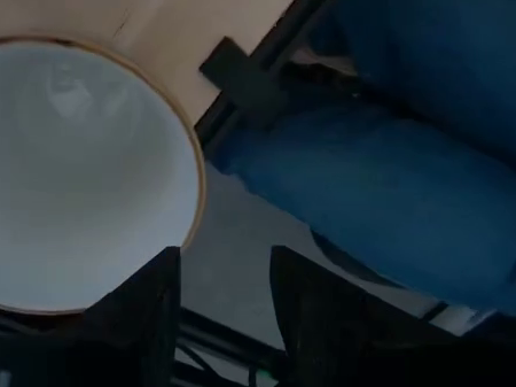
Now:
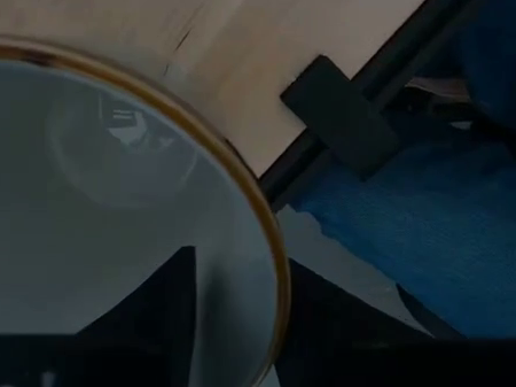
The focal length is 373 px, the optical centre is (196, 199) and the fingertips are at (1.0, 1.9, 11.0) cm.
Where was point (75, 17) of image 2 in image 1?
[32, 10]
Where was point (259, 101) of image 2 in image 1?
[185, 72]
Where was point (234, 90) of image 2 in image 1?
[164, 64]
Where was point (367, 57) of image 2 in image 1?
[260, 38]
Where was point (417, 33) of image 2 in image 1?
[294, 19]
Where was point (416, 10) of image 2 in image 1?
[294, 0]
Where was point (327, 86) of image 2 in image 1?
[233, 60]
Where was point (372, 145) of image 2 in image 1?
[269, 104]
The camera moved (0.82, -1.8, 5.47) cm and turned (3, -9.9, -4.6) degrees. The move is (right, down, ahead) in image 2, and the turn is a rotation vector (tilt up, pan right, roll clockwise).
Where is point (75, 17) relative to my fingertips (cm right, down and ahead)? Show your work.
In image 1: (32, 10)
Lens distortion: small
Corrected for the turn = (32, 10) rotated by (-3, 9.9, 4.6) degrees = (120, 34)
Parallax in x = 120 − 75 = 45 px
Pixels from centre = 120 − 196 = -76 px
Depth = (focal length × move right − pixels from centre × move ahead) / parallax = (373 × 0.82 − (-76) × 5.47) / 45 = (305.86 − (-415.72)) / 45 = 721.58 / 45 = 16.0 cm
Right of the camera = (x − centre x) × depth / focal length = (75 − 196) × 16.0 / 373 = -5.2 cm
Down from the camera = (y − centre y) × depth / focal length = (17 − 199) × 16.0 / 373 = -7.8 cm
Offset = (right, down, depth) − fingertips = (-5.2, -7.8, 16.0) − (1.0, 1.9, 11.0) = (-6.2, -9.7, 5.0) cm
Between the fingers? no
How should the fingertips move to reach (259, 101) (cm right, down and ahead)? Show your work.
In image 1: (185, 72)
Lens distortion: small
Corrected for the turn = (185, 72) rotated by (-3, 9.9, 4.6) degrees = (259, 94)
Parallax in y = 94 − 101 = -7 px, too small to triangulate
Estimated depth ≈ 18.1 cm
Right of the camera = (x − centre x) × depth / focal length = (259 − 196) × 18.1 / 373 = 3.1 cm
Down from the camera = (y − centre y) × depth / focal length = (101 − 199) × 18.1 / 373 = -4.8 cm
Offset = (right, down, depth) − fingertips = (3.1, -4.8, 18.1) − (1.0, 1.9, 11.0) = (2.1, -6.7, 7.1) cm
Between the fingers? no
